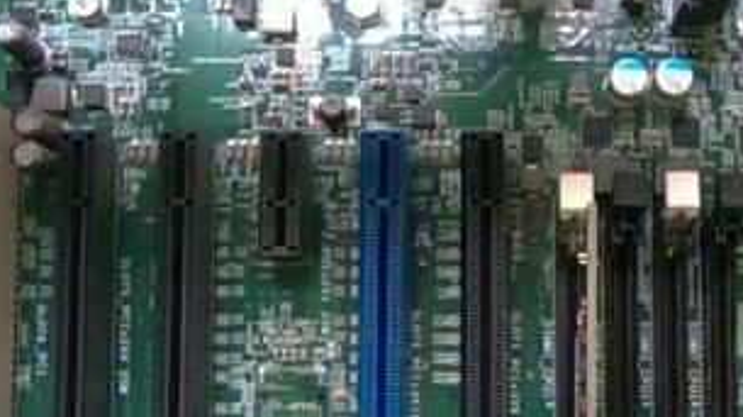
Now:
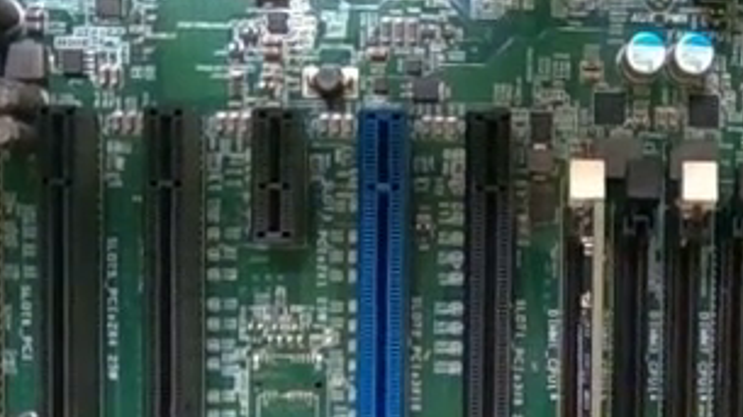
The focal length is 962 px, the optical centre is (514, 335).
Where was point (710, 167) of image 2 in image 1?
[692, 176]
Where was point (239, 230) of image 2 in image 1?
[247, 249]
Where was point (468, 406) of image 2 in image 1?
[466, 414]
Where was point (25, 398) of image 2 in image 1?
[38, 412]
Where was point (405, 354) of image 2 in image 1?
[405, 364]
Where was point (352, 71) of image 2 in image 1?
[354, 101]
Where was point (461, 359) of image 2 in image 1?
[459, 369]
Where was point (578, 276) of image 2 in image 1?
[571, 287]
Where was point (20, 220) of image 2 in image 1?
[39, 243]
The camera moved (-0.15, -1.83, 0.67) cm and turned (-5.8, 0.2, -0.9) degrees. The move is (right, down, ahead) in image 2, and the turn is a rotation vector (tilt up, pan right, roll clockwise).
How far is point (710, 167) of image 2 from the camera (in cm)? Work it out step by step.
Match in image 1: (692, 176)
Lens distortion: small
With the camera's turn undone = (692, 176) rotated by (5.8, -0.2, 0.9) degrees = (696, 77)
Parallax in y = 77 - 167 = -90 px
Pixels from centre = 77 - 335 = -258 px
Depth = (focal length · move down - pixels from centre · move ahead) / parallax = (962 · (-1.83) - (-258) · 0.67) / (-90) = (-1760.46 - (-172.86)) / (-90) = -1587.6 / (-90) = 17.6 cm
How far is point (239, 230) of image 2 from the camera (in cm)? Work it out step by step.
Match in image 1: (247, 249)
Lens distortion: small
With the camera's turn undone = (247, 249) rotated by (5.8, -0.2, 0.9) degrees = (242, 145)
Parallax in y = 145 - 230 = -85 px
Pixels from centre = 145 - 335 = -190 px
Depth = (focal length · move down - pixels from centre · move ahead) / parallax = (962 · (-1.83) - (-190) · 0.67) / (-85) = (-1760.46 - (-127.3)) / (-85) = -1633.16 / (-85) = 19.2 cm
